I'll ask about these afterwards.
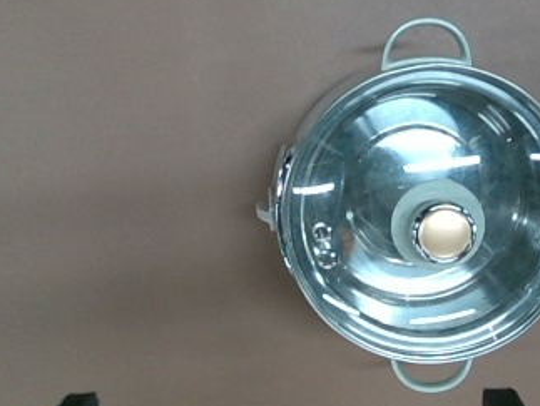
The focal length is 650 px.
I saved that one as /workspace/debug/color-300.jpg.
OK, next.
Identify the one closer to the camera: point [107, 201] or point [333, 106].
Point [333, 106]
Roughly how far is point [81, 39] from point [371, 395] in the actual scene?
About 46 cm
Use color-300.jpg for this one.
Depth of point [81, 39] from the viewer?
About 63 cm
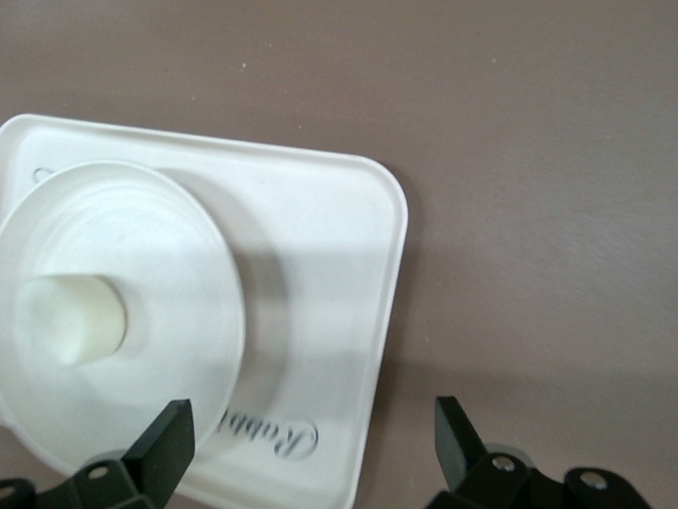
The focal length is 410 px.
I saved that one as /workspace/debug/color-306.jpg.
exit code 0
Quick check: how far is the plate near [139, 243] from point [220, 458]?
About 15 cm
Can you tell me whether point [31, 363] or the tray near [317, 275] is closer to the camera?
The tray near [317, 275]
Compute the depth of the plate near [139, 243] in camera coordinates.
About 27 cm
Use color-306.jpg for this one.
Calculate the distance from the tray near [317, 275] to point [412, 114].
About 11 cm
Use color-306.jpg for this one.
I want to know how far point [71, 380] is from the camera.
About 29 cm
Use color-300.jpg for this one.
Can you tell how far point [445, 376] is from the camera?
About 66 cm
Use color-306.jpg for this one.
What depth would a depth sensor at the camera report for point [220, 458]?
About 26 cm
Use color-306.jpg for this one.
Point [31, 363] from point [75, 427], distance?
About 6 cm
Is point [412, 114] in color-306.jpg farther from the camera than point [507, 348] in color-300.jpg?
No
